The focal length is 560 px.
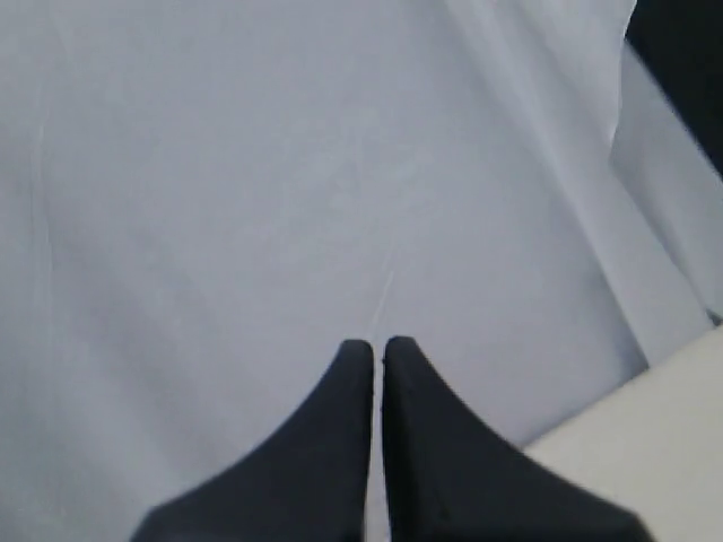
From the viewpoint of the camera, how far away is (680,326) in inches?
28.43

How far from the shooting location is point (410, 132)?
0.724 meters

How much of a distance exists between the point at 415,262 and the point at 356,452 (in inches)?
25.85

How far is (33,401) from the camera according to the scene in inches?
27.69

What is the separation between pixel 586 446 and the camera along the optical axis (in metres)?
0.656

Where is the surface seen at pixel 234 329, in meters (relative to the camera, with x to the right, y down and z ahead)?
(-0.162, 0.103, 0.715)

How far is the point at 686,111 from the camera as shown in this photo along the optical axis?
0.709 metres

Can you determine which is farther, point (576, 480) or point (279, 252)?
point (279, 252)

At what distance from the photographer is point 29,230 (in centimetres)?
70.2

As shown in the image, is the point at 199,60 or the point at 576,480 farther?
the point at 199,60

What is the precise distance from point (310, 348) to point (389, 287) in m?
0.129

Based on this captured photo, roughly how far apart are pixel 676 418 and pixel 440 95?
0.467 m

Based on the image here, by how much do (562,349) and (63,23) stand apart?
75.4 centimetres

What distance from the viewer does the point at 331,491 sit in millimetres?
61

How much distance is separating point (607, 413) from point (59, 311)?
697 millimetres

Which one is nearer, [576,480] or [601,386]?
[576,480]

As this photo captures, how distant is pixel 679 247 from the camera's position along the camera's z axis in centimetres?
72.4

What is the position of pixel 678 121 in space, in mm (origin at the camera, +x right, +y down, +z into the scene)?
(406, -163, 720)

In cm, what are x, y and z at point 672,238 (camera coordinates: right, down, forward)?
(40.2, -1.3, 72.4)

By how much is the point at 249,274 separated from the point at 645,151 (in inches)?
20.98

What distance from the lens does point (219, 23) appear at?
70.4cm
